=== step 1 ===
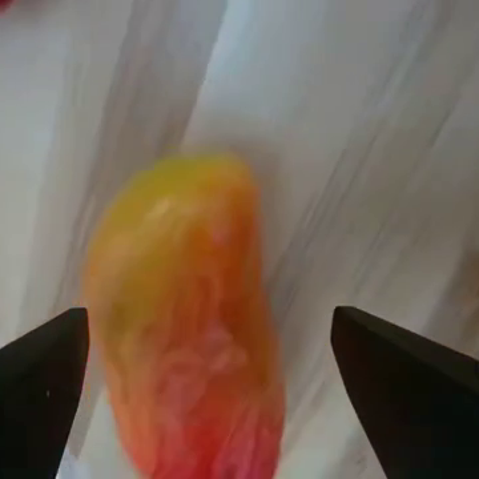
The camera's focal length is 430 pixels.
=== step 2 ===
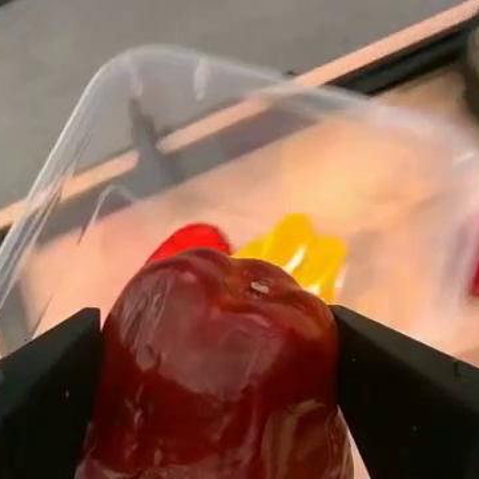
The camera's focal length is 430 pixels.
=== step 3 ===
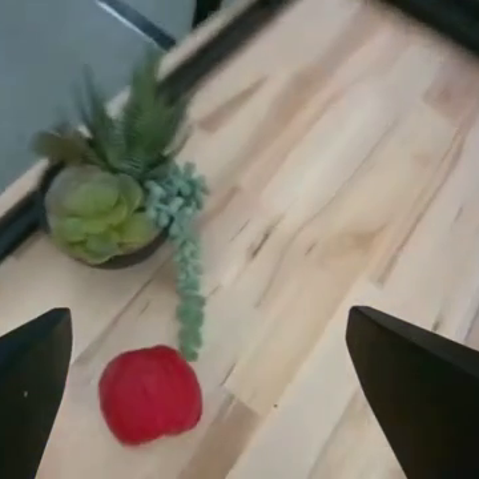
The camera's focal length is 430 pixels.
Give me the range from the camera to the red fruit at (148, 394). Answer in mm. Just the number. 258
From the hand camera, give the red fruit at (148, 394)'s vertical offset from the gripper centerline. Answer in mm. down: 118
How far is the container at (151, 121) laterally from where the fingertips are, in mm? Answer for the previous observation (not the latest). left: 27
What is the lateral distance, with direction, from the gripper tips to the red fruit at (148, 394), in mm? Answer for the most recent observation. left: 29
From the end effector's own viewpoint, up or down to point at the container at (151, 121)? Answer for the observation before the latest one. up
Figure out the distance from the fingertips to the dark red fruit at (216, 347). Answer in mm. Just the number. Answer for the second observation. 25
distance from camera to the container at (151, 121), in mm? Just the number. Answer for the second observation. 258
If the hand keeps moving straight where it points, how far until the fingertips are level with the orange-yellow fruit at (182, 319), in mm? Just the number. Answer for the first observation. 6
